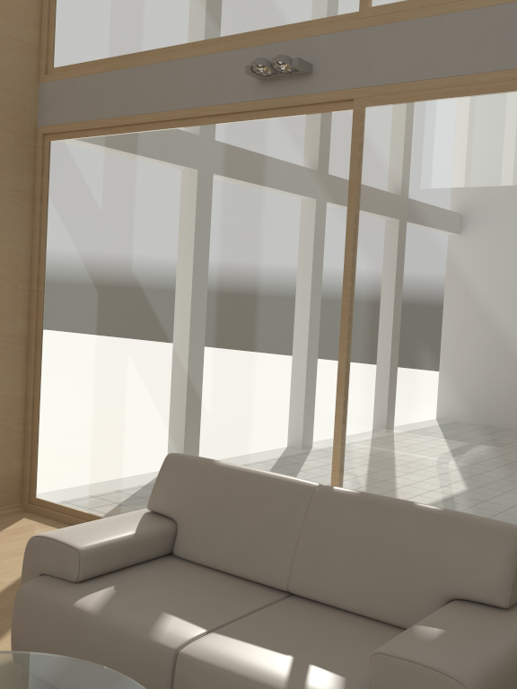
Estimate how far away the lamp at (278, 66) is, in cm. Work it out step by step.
Opposite edges: (245, 71), (311, 63)
Real size ≈ 35.3 cm
Apparent size = sqrt((311 - 245)^2 + (71 - 63)^2) = 66 px
Focal length ≈ 800 px
Depth = focal length * real size / apparent size = 800 * 35.3 / 66 = 427.9 cm
